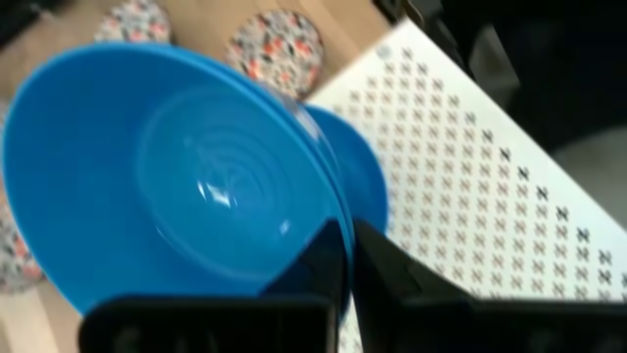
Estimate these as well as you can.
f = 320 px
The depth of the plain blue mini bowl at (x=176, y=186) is 14 cm.
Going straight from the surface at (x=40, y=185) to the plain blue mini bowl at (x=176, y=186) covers 5 cm.
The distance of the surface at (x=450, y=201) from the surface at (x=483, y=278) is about 5 cm.
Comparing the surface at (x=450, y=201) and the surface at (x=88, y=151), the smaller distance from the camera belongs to the surface at (x=88, y=151).
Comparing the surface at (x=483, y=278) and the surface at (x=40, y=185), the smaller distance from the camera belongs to the surface at (x=40, y=185).
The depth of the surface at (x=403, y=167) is 23 cm.
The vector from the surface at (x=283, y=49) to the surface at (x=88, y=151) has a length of 32 cm.
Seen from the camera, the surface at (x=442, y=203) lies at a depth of 22 cm.
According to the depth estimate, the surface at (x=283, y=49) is 41 cm from the camera.
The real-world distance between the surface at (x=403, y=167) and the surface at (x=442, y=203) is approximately 4 cm.
